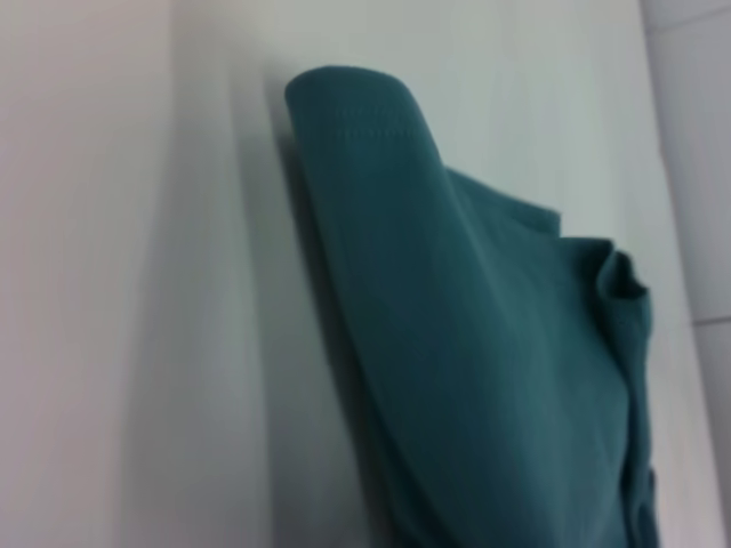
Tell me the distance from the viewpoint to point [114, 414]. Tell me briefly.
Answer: About 6.2 in from the camera.
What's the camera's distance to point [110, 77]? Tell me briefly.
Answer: Somewhere near 6.8 in.
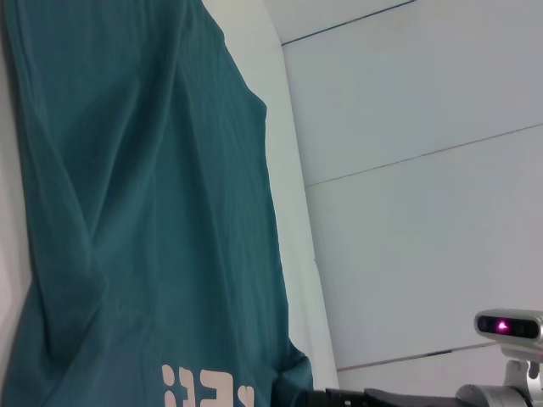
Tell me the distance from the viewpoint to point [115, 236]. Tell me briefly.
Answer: About 11.8 in from the camera.
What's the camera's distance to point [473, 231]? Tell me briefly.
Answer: Somewhere near 37.7 in.
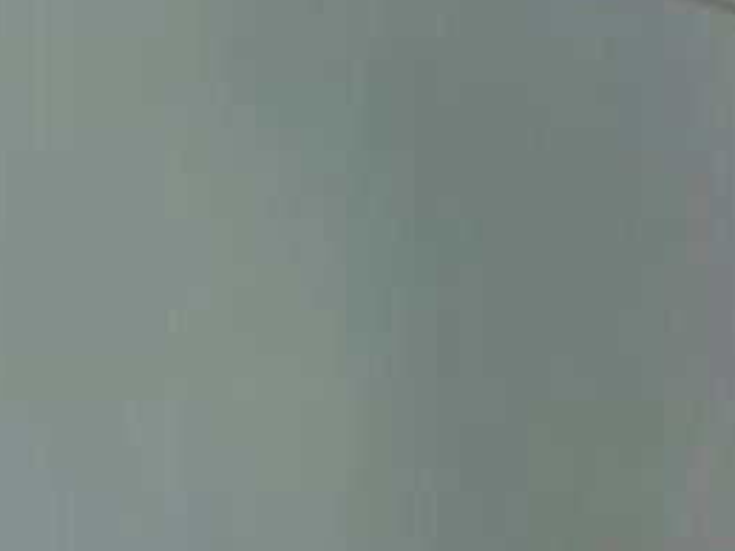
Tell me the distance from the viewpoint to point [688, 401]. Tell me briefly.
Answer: About 12.4 in from the camera.
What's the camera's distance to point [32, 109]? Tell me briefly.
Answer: Somewhere near 10.5 in.
